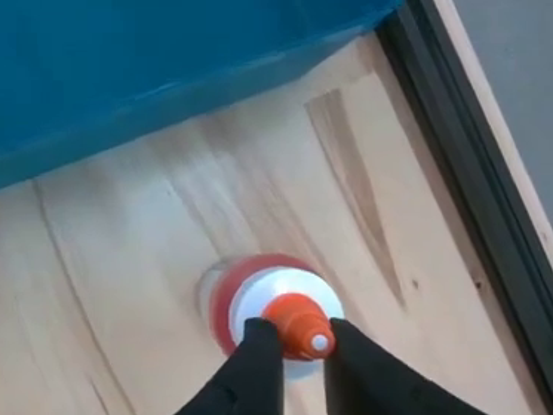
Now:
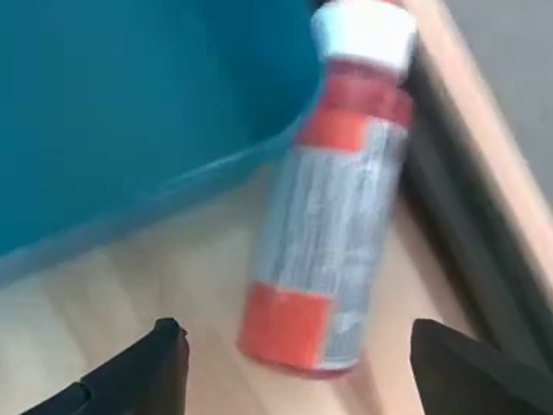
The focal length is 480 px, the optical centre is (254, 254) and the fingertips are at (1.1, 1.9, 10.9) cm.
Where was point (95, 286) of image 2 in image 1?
[190, 147]
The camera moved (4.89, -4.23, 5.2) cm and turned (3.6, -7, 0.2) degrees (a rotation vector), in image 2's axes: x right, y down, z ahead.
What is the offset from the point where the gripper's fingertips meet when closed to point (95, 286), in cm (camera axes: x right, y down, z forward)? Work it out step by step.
In image 1: (190, 147)
Lens distortion: small
With the camera's turn undone = (190, 147) rotated by (-3.6, 7, -0.2) degrees = (249, 179)
Disparity in x = 249 − 95 = 154 px
Pixels from centre = 249 − 254 = -5 px
Depth = (focal length × move right − pixels from centre × move ahead) / disparity = (480 × 4.89 − (-5) × 5.2) / 154 = (2347.2 − (-26)) / 154 = 2373.2 / 154 = 15.4 cm
Right of the camera = (x − centre x) × depth / focal length = (95 − 254) × 15.4 / 480 = -5.1 cm
Down from the camera = (y − centre y) × depth / focal length = (286 − 254) × 15.4 / 480 = 1.0 cm
Offset = (right, down, depth) − fingertips = (-5.1, 1.0, 15.4) − (1.1, 1.9, 10.9) = (-6.2, -0.9, 4.5) cm
Between the fingers? no
